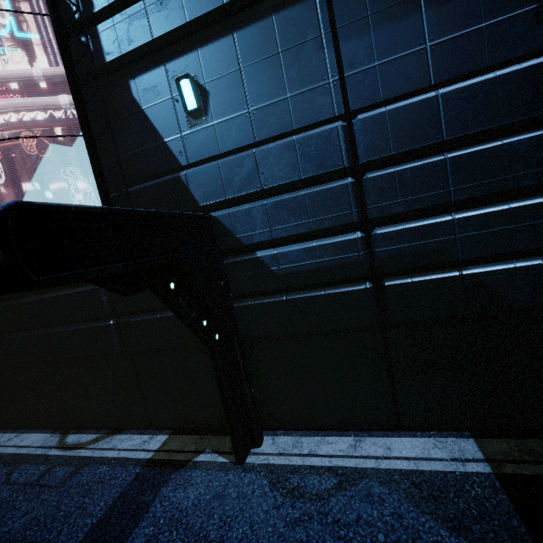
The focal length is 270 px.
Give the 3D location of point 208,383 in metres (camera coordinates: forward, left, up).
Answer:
(6.39, 1.49, -2.64)

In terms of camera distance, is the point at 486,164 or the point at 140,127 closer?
the point at 486,164

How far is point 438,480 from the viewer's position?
14.0ft

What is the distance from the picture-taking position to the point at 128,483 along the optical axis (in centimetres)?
552

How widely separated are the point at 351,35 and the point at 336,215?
2.92 metres

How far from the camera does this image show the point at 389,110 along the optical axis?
432 cm

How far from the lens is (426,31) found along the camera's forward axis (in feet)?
13.8

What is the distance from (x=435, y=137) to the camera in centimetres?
422

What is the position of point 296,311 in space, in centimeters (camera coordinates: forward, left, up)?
(529, -49, -79)

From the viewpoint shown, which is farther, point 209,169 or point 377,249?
point 209,169

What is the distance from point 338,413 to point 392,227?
3898mm

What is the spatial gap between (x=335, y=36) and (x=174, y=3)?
298 centimetres

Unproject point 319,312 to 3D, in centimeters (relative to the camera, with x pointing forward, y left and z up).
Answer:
(518, -91, -78)

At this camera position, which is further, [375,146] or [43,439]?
[43,439]

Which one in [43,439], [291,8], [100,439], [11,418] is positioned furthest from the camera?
[11,418]

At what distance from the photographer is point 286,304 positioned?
532 cm

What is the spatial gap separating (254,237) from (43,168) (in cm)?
566

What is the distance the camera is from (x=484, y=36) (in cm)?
403

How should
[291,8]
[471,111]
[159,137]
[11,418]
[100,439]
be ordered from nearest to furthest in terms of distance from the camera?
[471,111]
[291,8]
[159,137]
[100,439]
[11,418]

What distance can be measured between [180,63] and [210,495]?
8094mm

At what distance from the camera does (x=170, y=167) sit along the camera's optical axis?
18.7 feet

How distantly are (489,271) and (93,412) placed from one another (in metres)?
9.85

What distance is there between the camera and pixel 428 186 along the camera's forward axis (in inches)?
171
